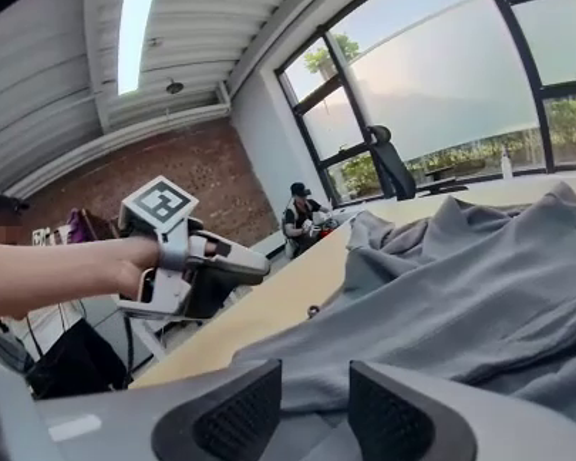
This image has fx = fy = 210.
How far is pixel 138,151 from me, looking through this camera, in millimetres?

Around 2687 millimetres.

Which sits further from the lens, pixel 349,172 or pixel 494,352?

Pixel 349,172 is the farther one.

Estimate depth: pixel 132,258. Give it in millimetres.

Pixel 132,258 sits about 203 millimetres away.

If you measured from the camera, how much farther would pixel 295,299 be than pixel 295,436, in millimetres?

248 millimetres, approximately.

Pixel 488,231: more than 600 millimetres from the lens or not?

no

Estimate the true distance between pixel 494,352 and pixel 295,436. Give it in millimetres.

I'd say 172 millimetres.

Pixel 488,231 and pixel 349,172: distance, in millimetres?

Estimated: 2597 millimetres.

